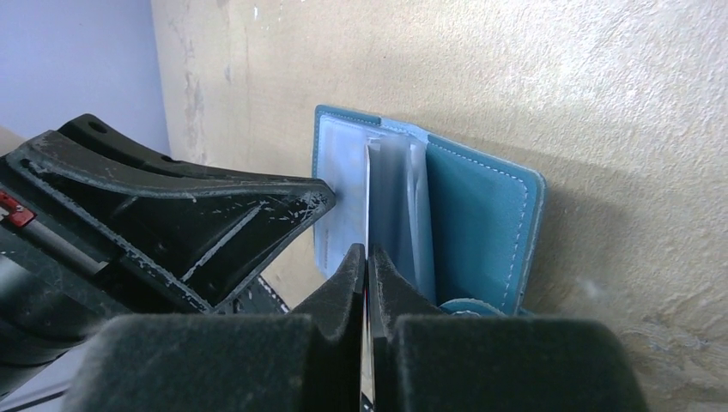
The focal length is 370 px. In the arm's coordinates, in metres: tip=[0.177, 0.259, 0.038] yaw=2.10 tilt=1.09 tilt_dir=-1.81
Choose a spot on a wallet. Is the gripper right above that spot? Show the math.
Wallet: at (438, 202)
Spot straight below the gripper: (422, 236)
Offset right in the image ≈ 0.014 m
Offset up in the image ≈ 0.018 m
Image right, in the arm's axes = (cos(yaw), sin(yaw)) = (cos(2.10), sin(2.10)) = (-0.505, 0.863)
Image up, in the arm's axes = (-sin(yaw), cos(yaw)) = (-0.863, -0.505)
Move = offset right × image right + offset up × image up = 0.014 × (-0.505, 0.863) + 0.018 × (-0.863, -0.505) = (-0.023, 0.003) m
New position = tip + move = (0.177, 0.259) + (-0.023, 0.003) = (0.154, 0.262) m
Distance to move = √((-0.023)² + 0.003²) = 0.023 m
Lined up (within 0.02 m)? 0.023 ≥ 0.02, so no
